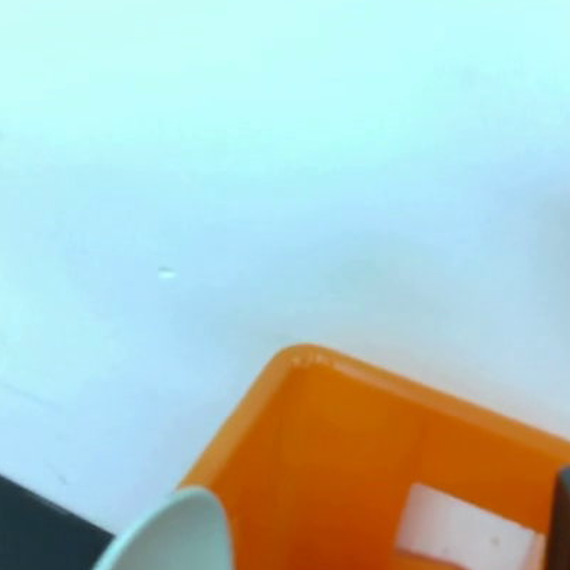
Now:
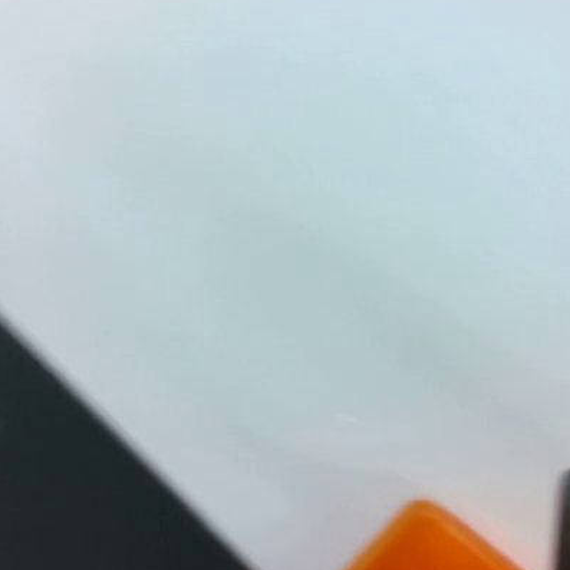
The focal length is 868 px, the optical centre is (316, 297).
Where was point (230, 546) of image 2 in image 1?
[80, 516]
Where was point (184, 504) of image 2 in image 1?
[3, 483]
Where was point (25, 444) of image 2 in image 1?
out of view
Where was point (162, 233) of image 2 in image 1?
out of view
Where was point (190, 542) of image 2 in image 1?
[20, 528]
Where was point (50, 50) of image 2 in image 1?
out of view
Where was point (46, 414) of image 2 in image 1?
out of view
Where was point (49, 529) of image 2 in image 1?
out of view
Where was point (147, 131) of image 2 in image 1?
out of view
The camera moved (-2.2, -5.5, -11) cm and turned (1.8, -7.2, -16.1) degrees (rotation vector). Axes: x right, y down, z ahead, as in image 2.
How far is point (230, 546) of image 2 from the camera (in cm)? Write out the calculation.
Same point in image 1: (80, 516)
Lens distortion: small
Corrected for the turn = (80, 516) rotated by (-1.8, 7.2, 16.1) degrees = (138, 480)
Disparity in x = 138 - 230 = -92 px
Pixels from centre = 138 - 316 = -178 px
Depth = (focal length * move right - pixels from centre * move ahead) / disparity = (868 * (-2.2) - (-178) * (-11)) / (-92) = (-1909.6 - 1958) / (-92) = -3867.6 / (-92) = 42.0 cm
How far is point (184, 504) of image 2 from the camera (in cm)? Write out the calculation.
Same point in image 1: (3, 483)
Lens distortion: small
Corrected for the turn = (3, 483) rotated by (-1.8, 7.2, 16.1) degrees = (78, 427)
Disparity in x = 78 - 184 = -106 px
Pixels from centre = 78 - 316 = -238 px
Depth = (focal length * move right - pixels from centre * move ahead) / disparity = (868 * (-2.2) - (-238) * (-11)) / (-106) = (-1909.6 - 2618) / (-106) = -4527.6 / (-106) = 42.7 cm
